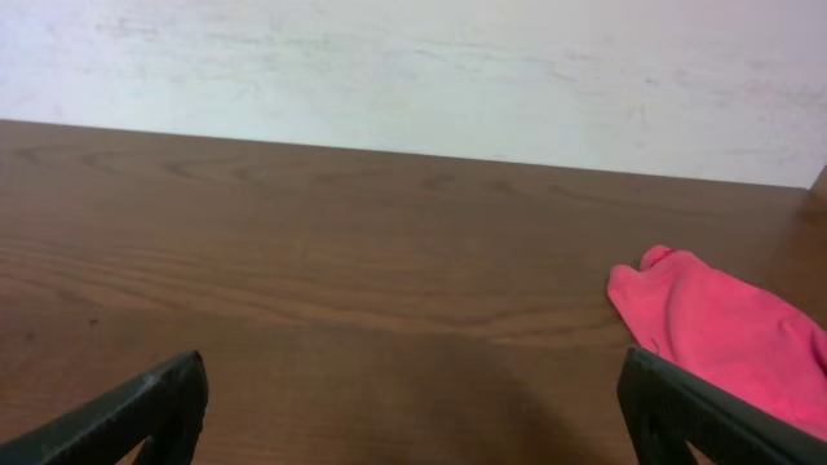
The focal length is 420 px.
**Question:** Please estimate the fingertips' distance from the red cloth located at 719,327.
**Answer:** 34.3 cm

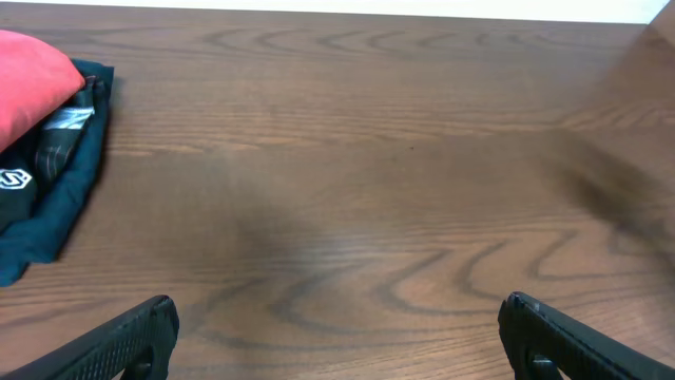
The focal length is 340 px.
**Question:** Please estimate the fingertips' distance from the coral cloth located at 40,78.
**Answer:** 40.1 cm

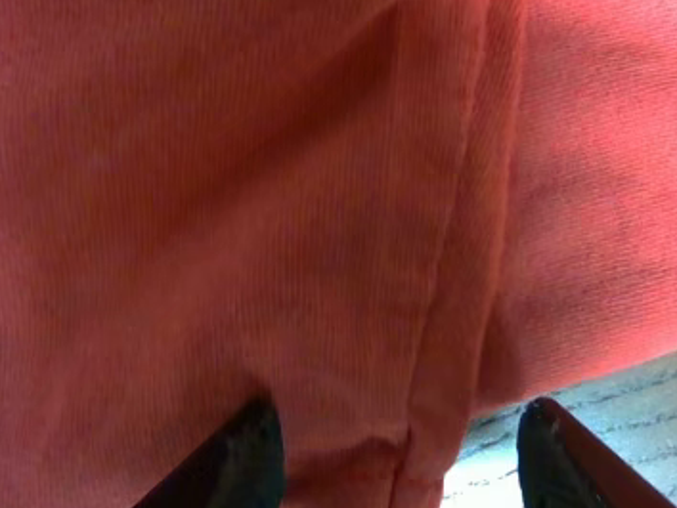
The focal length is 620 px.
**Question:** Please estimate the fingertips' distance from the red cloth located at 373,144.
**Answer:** 4.4 cm

